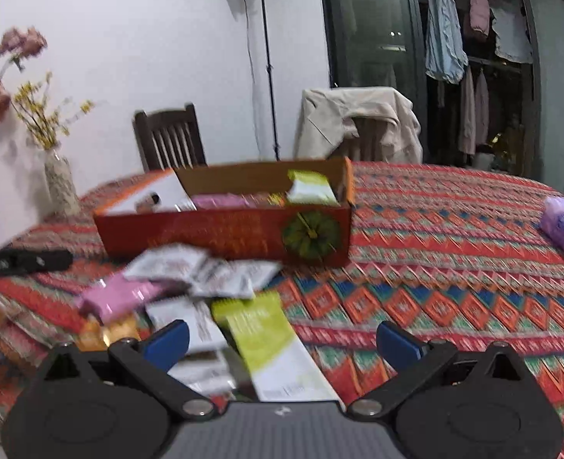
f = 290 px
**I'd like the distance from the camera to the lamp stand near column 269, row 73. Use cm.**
171.6

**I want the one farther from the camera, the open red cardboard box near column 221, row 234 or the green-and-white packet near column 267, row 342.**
open red cardboard box

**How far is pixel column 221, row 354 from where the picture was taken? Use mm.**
184

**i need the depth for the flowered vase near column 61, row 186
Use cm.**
54.5

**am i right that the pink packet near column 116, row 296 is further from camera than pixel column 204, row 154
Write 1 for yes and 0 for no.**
0

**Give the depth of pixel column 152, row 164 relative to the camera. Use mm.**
1011

